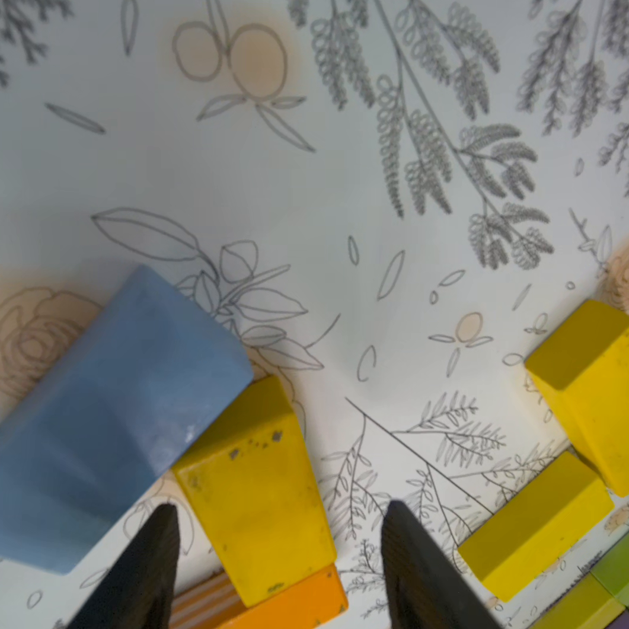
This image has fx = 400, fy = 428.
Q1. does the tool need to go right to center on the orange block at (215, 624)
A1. No.

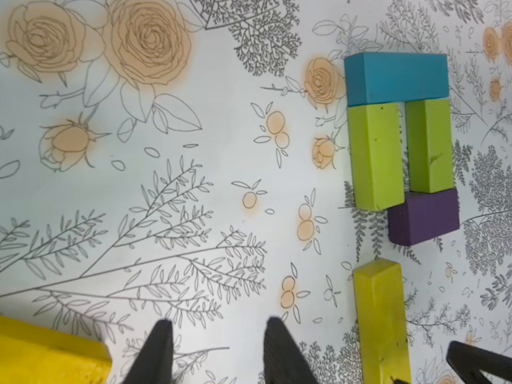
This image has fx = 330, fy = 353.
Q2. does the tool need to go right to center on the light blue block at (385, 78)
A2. Yes.

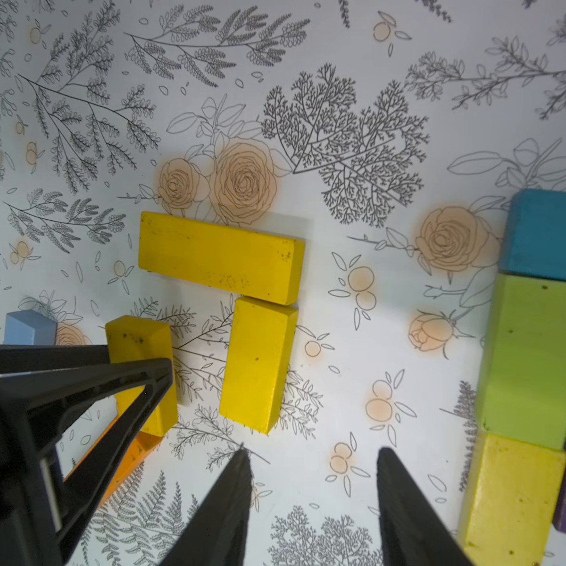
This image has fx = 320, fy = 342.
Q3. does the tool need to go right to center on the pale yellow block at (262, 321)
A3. No.

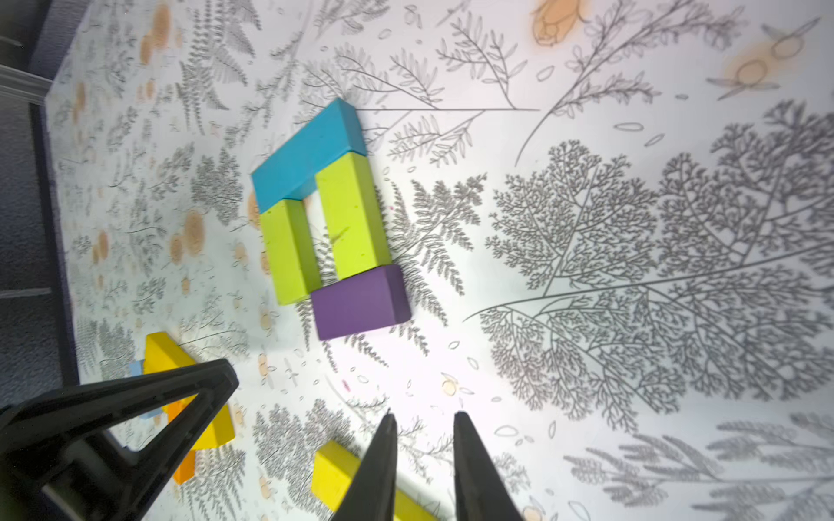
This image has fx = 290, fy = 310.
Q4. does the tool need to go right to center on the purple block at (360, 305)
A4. No.

